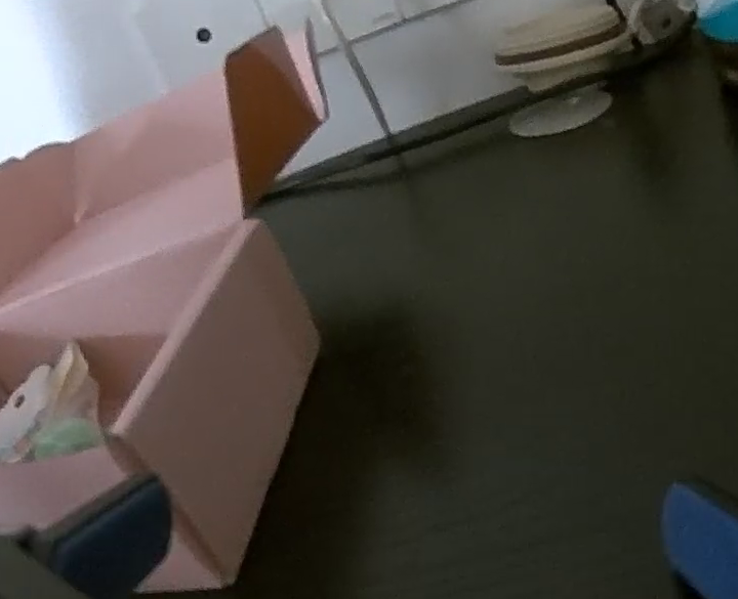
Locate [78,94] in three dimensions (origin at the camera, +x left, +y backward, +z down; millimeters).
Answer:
(213, -512, -149)

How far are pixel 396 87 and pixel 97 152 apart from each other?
203 mm

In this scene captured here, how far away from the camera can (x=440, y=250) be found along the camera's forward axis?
31.5 centimetres

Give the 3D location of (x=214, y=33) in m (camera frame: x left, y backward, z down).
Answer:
(0.105, -0.482, -0.178)

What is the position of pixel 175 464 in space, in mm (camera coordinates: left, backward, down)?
(46, -174, 39)

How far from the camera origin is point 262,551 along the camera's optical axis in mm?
199

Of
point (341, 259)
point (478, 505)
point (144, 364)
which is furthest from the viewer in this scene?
point (341, 259)

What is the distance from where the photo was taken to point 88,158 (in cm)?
39.4

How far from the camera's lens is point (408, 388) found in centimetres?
23.9

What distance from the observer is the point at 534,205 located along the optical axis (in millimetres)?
313

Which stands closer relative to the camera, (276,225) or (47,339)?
(47,339)

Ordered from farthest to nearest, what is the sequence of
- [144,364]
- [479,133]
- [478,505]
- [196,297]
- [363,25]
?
[363,25], [479,133], [144,364], [196,297], [478,505]

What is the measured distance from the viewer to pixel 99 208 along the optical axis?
0.391 meters

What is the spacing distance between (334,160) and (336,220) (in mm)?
111

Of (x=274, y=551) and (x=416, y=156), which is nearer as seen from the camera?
(x=274, y=551)

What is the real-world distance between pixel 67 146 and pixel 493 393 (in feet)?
0.964

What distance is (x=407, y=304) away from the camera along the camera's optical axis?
11.25 inches

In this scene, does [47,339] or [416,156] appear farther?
[416,156]

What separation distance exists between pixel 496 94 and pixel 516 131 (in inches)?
3.92

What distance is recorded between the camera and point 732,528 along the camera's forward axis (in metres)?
0.099

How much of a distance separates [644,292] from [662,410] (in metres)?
0.057

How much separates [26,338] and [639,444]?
0.249m

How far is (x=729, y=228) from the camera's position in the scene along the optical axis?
0.237 meters
